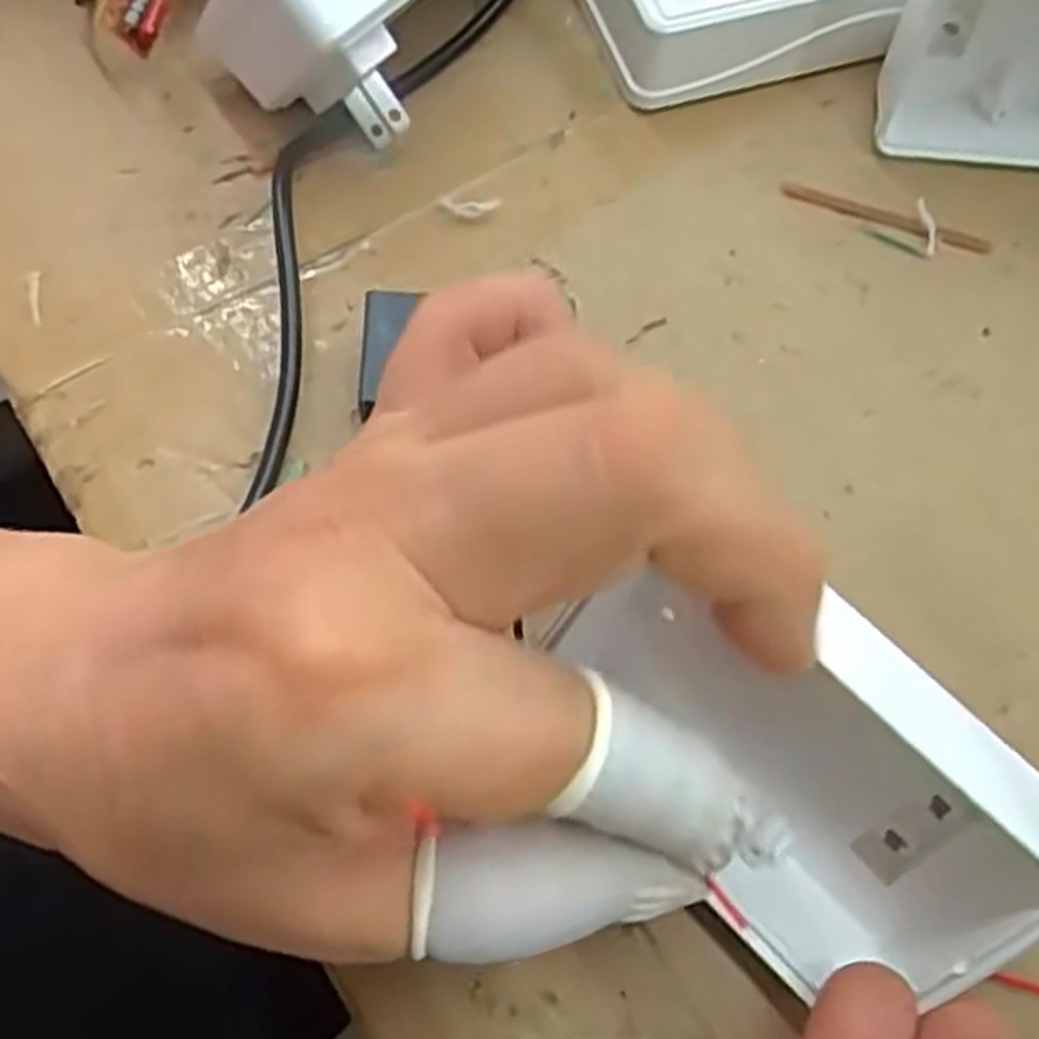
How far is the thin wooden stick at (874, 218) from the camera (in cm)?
26.5
